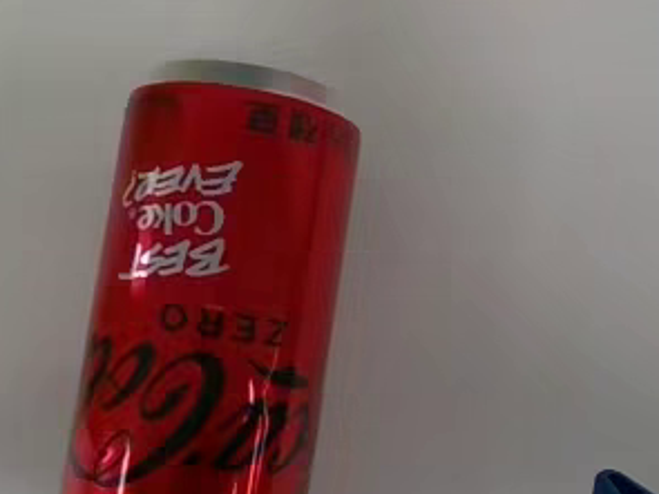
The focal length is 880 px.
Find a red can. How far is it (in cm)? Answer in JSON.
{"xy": [206, 334], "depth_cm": 16.8}
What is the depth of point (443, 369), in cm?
21.5
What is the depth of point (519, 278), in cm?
21.6
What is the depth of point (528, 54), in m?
0.22
